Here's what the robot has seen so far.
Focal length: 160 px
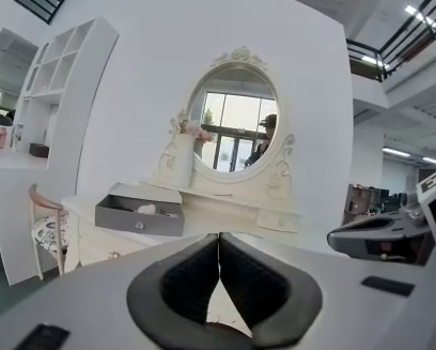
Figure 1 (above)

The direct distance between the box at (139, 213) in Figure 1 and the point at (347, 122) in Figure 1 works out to 40 inches.
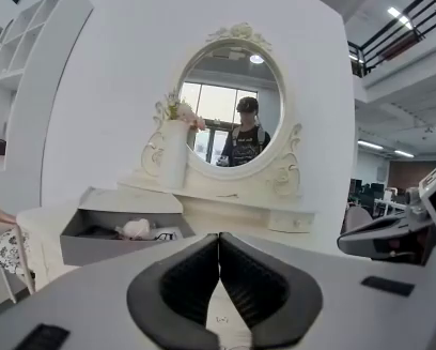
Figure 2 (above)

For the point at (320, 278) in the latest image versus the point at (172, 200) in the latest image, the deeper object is the point at (172, 200) in the latest image.
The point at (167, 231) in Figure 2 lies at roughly 14 inches from the camera.
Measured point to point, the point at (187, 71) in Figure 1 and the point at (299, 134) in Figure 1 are 27 inches apart.
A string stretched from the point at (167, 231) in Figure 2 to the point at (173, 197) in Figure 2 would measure 5 inches.
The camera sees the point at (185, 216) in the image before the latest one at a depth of 24 inches.
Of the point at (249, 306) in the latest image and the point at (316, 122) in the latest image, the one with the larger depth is the point at (316, 122) in the latest image.
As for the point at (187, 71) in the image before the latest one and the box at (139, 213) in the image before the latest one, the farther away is the point at (187, 71) in the image before the latest one.
